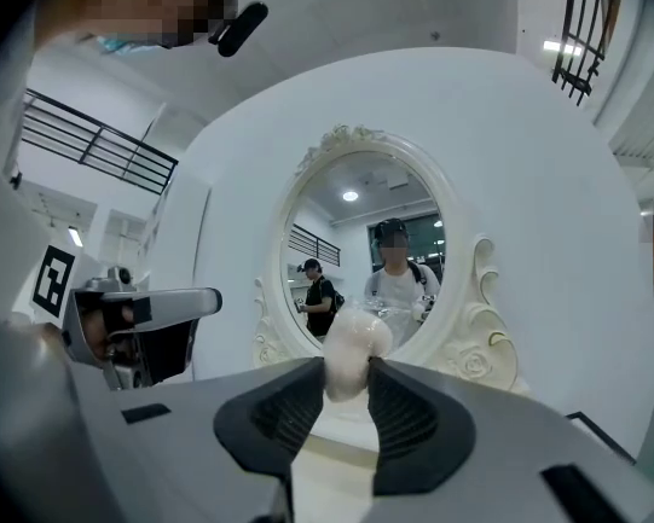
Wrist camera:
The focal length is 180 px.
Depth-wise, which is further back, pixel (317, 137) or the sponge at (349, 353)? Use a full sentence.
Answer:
Out of pixel (317, 137) and the sponge at (349, 353), the one further from the camera is pixel (317, 137).
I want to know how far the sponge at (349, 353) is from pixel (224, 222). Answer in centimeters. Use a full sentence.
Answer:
In the real scene, the sponge at (349, 353) and pixel (224, 222) are separated by 96.1 cm, point to point.
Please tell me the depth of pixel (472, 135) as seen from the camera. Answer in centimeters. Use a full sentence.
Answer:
In camera coordinates, pixel (472, 135) has a depth of 32.3 cm.
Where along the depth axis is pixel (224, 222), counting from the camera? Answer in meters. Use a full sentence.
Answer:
Measured from the camera, pixel (224, 222) is 0.867 m away.
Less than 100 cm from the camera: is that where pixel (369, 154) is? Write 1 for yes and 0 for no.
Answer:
1
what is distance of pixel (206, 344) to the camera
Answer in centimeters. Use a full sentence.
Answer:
Pixel (206, 344) lies at roughly 76.8 cm from the camera.
